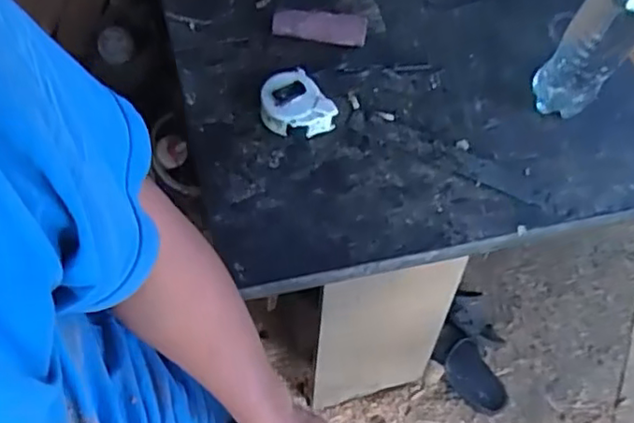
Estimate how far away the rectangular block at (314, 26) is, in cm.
69.8
